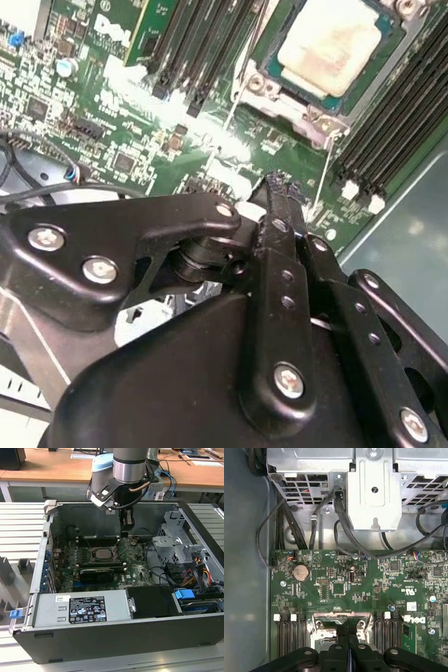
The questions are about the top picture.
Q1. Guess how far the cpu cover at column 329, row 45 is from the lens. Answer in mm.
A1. Around 186 millimeters

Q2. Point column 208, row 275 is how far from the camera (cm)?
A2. Around 11 centimeters

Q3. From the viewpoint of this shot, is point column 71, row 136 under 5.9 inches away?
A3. No

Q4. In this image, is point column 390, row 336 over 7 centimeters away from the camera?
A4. Yes

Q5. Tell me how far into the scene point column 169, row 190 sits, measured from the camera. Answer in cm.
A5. Around 25 centimeters

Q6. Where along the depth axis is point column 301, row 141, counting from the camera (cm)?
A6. Around 22 centimeters

